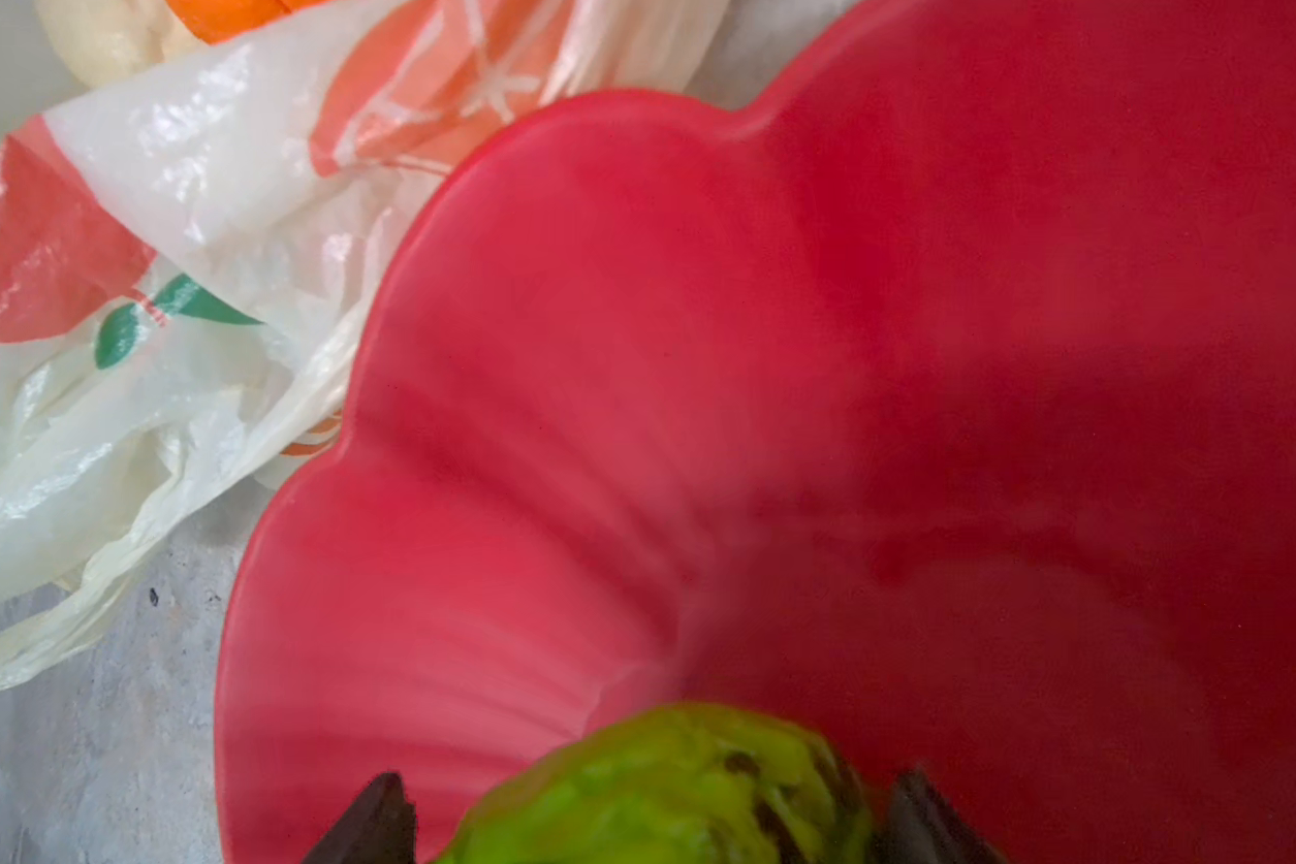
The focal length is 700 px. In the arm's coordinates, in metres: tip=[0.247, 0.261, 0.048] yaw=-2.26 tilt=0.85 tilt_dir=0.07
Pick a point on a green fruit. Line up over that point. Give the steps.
Green fruit: pixel (657, 856)
Going straight down, the gripper lands at: (656, 798)
Gap right in the picture ≈ 0.018 m
Gap up in the picture ≈ 0.005 m (measured parallel to the ground, though from here the point appears below the landing spot)
Picture right, in the arm's axes = (cos(yaw), sin(yaw)) = (cos(-2.26), sin(-2.26)) = (-0.636, -0.772)
Picture up, in the arm's axes = (-sin(yaw), cos(yaw)) = (0.772, -0.636)
Move = gap right * picture right + gap up * picture up = 0.018 * (-0.636, -0.772) + 0.005 * (0.772, -0.636) = (-0.008, -0.017) m
Target = tip + move = (0.247, 0.261) + (-0.008, -0.017) = (0.239, 0.244) m
Distance to move = sqrt((-0.008)^2 + (-0.017)^2) = 0.019 m
Lined up before the move (within 0.02 m)? 0.019 < 0.02, so yes
